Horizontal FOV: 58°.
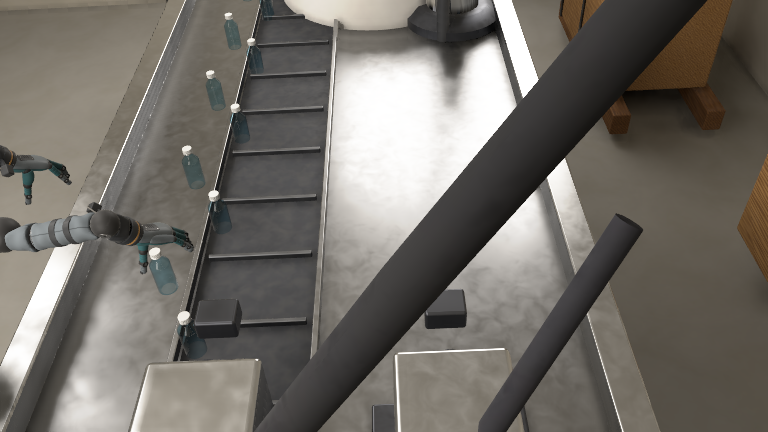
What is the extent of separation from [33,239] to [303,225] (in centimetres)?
87.8

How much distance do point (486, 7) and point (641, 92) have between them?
5.134 ft

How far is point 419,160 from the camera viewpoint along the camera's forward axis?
249.3 cm

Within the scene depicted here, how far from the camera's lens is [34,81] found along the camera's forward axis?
464.4 centimetres

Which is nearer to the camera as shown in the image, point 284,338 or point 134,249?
point 284,338

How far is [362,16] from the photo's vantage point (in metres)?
3.163

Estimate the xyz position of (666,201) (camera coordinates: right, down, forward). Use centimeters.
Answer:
(142.8, -7.3, 351.2)

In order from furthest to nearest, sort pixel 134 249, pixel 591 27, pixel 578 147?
pixel 578 147 → pixel 134 249 → pixel 591 27

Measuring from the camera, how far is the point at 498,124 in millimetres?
2633

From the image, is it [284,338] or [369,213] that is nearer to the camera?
[284,338]

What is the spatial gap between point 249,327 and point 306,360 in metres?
0.207

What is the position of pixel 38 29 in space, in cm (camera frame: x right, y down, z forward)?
(-258.5, -139.5, 519.5)

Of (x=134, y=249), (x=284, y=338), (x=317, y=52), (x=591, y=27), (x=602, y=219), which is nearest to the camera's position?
(x=591, y=27)

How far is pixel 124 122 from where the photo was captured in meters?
2.593

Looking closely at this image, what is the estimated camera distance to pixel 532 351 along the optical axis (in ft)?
2.703

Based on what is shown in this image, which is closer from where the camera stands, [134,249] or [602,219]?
[134,249]

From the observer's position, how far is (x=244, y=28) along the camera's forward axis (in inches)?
129.40

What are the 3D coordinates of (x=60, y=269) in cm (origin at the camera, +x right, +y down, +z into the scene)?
(-95.2, 15.8, 204.5)

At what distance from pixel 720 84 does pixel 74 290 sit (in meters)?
3.851

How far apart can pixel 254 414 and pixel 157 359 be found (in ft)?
1.887

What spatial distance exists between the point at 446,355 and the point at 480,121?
1334mm

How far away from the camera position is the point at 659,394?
2.705 metres

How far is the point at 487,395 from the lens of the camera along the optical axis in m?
1.443
